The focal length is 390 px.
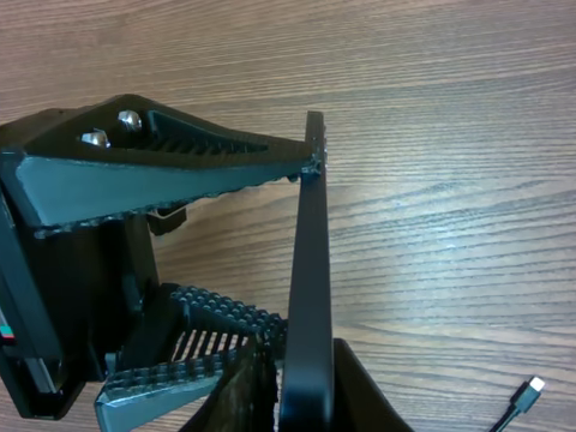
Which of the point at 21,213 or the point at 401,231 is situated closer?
the point at 21,213

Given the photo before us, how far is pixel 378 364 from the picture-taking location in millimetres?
317

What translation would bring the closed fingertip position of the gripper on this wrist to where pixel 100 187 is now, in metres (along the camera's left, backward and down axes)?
(0.052, -0.007, -0.042)

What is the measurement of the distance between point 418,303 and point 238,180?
25.2 centimetres

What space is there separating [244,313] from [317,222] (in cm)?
8.4

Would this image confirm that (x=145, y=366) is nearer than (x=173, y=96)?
Yes

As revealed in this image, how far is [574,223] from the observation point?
0.993 feet

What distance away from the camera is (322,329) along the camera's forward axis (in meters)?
0.08

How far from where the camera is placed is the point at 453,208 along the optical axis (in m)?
0.33

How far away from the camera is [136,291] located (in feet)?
0.56

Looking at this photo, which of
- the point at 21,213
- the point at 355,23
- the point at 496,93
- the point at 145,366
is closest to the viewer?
the point at 21,213

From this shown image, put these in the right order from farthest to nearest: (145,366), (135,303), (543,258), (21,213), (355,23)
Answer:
1. (355,23)
2. (543,258)
3. (135,303)
4. (145,366)
5. (21,213)

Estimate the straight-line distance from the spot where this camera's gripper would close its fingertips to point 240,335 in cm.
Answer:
7.8

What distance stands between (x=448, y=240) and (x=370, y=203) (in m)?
0.07

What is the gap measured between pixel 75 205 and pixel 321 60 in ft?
1.08

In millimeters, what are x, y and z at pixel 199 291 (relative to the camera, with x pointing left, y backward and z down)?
(41, -186, 35)

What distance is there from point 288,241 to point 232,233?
2.17 inches

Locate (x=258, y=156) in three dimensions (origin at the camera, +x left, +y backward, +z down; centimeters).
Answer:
(0.9, -12.0, -1.8)

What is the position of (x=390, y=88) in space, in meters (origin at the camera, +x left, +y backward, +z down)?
(-0.096, -0.360, -0.120)

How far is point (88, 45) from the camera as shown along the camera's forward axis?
452 millimetres

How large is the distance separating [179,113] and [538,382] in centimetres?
31.8

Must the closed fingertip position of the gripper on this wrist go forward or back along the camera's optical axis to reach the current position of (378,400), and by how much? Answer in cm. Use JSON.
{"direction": "back", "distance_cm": 3.2}

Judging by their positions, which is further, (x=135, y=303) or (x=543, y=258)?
(x=543, y=258)

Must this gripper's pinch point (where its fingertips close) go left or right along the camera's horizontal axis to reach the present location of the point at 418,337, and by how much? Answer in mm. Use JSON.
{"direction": "right", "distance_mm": 103}

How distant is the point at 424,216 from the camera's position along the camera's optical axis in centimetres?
33.1

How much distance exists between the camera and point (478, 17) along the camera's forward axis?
0.35 metres

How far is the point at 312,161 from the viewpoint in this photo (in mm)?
121
